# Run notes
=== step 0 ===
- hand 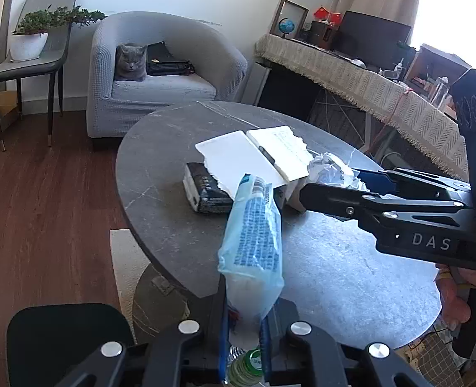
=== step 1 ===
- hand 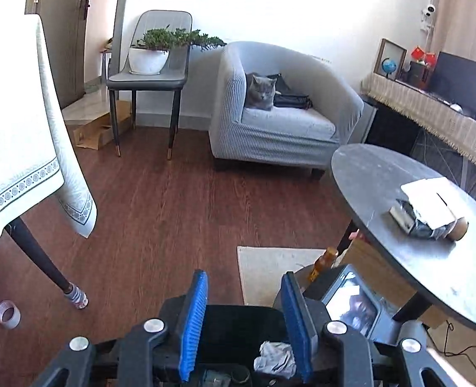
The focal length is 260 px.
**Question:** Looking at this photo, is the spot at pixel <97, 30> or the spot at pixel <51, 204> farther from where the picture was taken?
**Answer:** The spot at pixel <97, 30>

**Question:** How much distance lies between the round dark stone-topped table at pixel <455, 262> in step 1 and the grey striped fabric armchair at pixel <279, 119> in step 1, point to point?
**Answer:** About 99.8 centimetres

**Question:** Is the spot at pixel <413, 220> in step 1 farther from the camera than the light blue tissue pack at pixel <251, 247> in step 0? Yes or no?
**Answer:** Yes

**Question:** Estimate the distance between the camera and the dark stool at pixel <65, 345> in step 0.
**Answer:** About 33.9 centimetres

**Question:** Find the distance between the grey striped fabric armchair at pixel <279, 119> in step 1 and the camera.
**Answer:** About 113.3 centimetres

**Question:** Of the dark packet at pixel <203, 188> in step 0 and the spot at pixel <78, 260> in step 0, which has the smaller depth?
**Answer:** The dark packet at pixel <203, 188> in step 0

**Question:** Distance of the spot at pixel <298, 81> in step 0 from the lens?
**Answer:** About 162.1 centimetres

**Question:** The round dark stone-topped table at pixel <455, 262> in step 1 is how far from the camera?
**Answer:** About 23.3 centimetres

